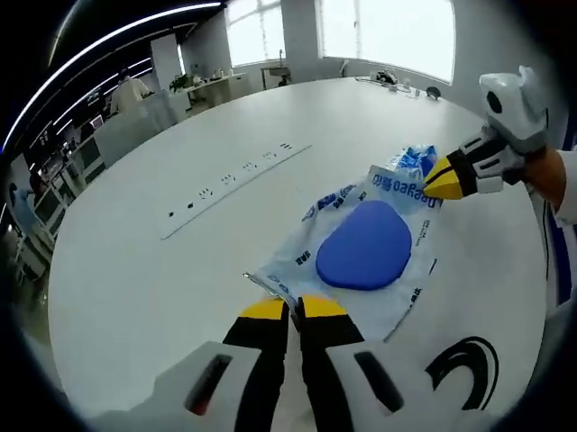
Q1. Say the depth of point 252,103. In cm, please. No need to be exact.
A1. I'd estimate 63 centimetres.

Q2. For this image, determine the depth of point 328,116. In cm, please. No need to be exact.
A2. Somewhere near 45 centimetres.

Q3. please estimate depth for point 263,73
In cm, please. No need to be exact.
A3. Roughly 227 centimetres.

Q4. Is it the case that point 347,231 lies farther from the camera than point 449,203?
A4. nope

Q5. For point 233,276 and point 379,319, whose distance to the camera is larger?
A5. Point 233,276, it's more distant.

